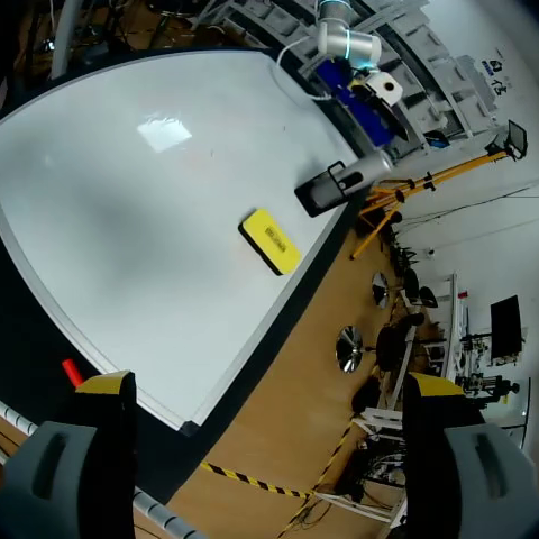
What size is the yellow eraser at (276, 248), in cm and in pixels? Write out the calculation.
True size ~ 11.0 cm
Edge pixels: (249, 216), (293, 269)
Size in pixels = sqrt((293 - 249)**2 + (269 - 216)**2) = 69 px
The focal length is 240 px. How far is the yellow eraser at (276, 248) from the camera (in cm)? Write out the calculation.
Depth = focal length * true size / size in pixels = 240 * 11.0 / 69 = 38.3 cm
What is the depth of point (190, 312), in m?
0.29
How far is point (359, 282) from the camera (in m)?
1.99
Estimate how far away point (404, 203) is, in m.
2.29
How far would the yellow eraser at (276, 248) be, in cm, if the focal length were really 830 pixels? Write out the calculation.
Depth = focal length * true size / size in pixels = 830 * 11.0 / 69 = 132.3 cm
